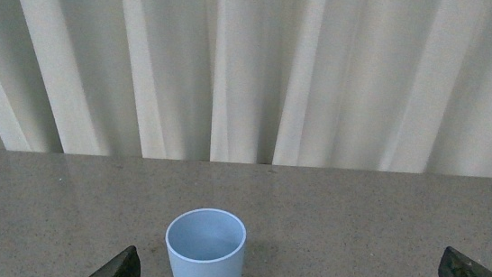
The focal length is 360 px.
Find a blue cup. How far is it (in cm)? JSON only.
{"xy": [204, 237], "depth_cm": 40.0}
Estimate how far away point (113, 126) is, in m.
0.683
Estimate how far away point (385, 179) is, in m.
0.660
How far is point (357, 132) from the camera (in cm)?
66.8
